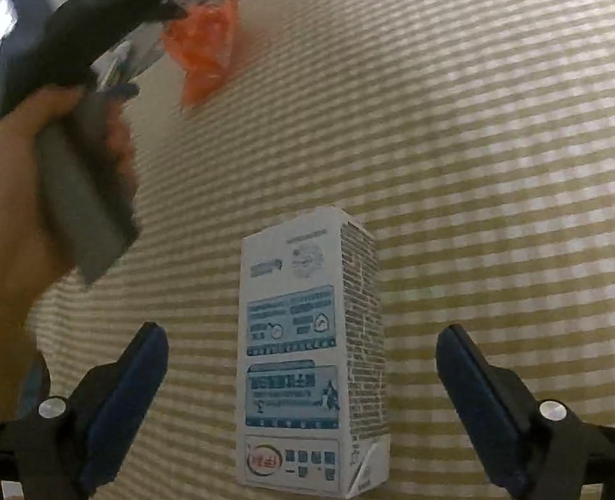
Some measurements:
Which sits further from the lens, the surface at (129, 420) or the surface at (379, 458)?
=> surface at (379, 458)
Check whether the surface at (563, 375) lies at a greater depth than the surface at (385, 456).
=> no
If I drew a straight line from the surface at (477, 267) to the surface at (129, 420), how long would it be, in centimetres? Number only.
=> 13.4
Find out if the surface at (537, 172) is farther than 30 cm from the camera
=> no
